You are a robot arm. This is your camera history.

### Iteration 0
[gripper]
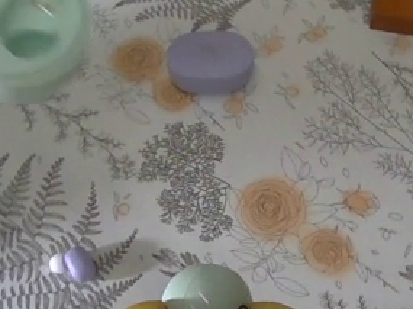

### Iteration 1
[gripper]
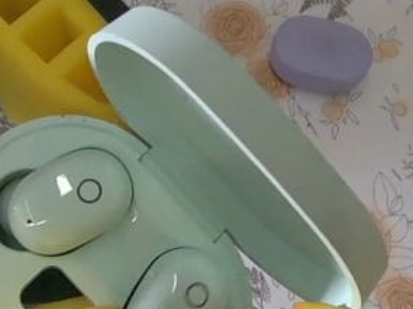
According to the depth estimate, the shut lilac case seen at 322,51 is 33.0 centimetres from the camera.
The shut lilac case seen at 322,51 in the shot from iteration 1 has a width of 5.8 centimetres.
